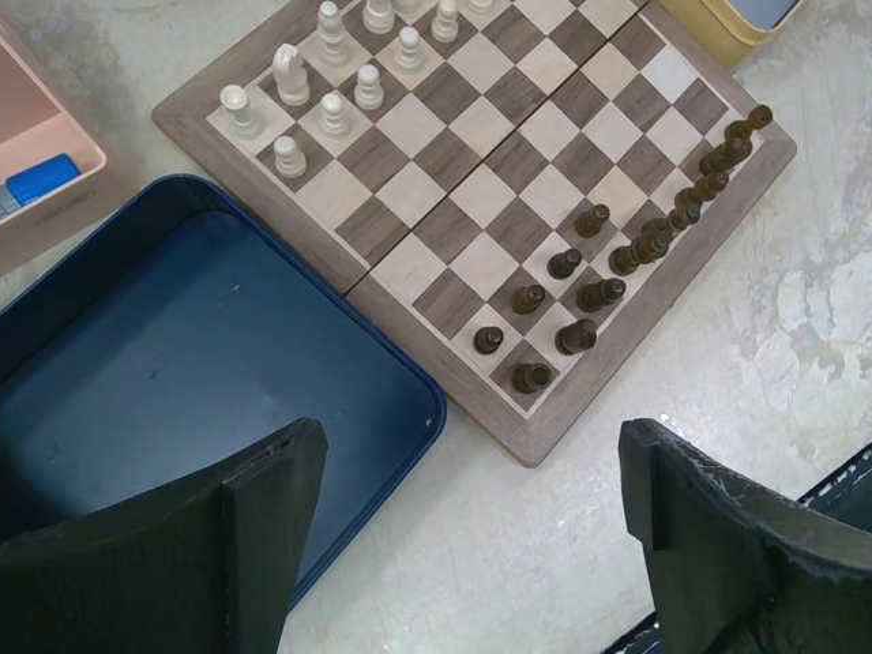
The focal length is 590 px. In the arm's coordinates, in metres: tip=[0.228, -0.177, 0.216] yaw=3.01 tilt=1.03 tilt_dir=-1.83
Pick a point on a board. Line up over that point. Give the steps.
Board: at (431, 225)
Going straight down, the gripper lands at: (431, 437)
Error right in the picture: about -0.002 m
Error up in the picture: about 0.120 m
Picture right, in the arm's axes = (cos(yaw), sin(yaw)) = (cos(3.01), sin(3.01)) = (-0.991, 0.131)
Picture up, in the arm's axes = (-sin(yaw), cos(yaw)) = (-0.131, -0.991)
Move = error right * picture right + error up * picture up = -0.002 * (-0.991, 0.131) + 0.120 * (-0.131, -0.991) = (-0.014, -0.119) m
Goal = tip + move = (0.228, -0.177) + (-0.014, -0.119) = (0.214, -0.296) m
Length of the move = sqrt((-0.014)^2 + (-0.119)^2) = 0.120 m
Lined up to begin with (within 0.02 m)? 0.120 >= 0.02, so no
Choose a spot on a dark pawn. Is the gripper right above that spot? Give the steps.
Dark pawn: at (575, 339)
Going straight down, the gripper lands at: (431, 437)
Error right in the picture: about 0.078 m
Error up in the picture: about 0.054 m
Picture right, in the arm's axes = (cos(yaw), sin(yaw)) = (cos(3.01), sin(3.01)) = (-0.991, 0.131)
Picture up, in the arm's axes = (-sin(yaw), cos(yaw)) = (-0.131, -0.991)
Move = error right * picture right + error up * picture up = 0.078 * (-0.991, 0.131) + 0.054 * (-0.131, -0.991) = (-0.084, -0.043) m
Goal = tip + move = (0.228, -0.177) + (-0.084, -0.043) = (0.144, -0.220) m
Length of the move = sqrt((-0.084)^2 + (-0.043)^2) = 0.094 m
Lined up (within 0.02 m)? 0.094 >= 0.02, so no
